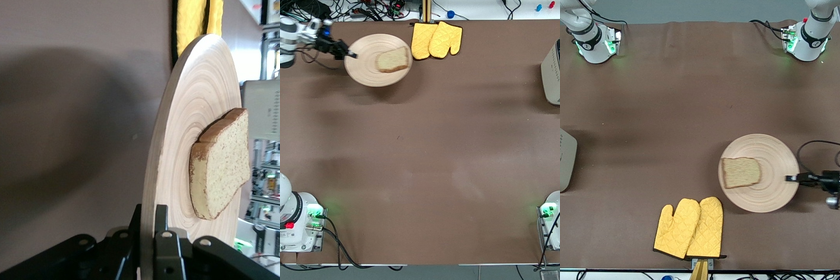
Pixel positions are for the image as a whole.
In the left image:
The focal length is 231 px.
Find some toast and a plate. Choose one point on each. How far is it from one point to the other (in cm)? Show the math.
Toast: pixel (220, 164), depth ≈ 26.9 cm
Plate: pixel (181, 114), depth ≈ 20.0 cm
Difference across the image ≈ 7.1 cm
Depth difference = 26.9 − 20.0 = 6.9 cm
Straight-line distance = √(difference across the image² + depth difference²) = √(7.1² + 6.9²) = 9.9 cm
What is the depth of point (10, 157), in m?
0.168
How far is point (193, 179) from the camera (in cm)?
24.6
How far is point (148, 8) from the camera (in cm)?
31.2
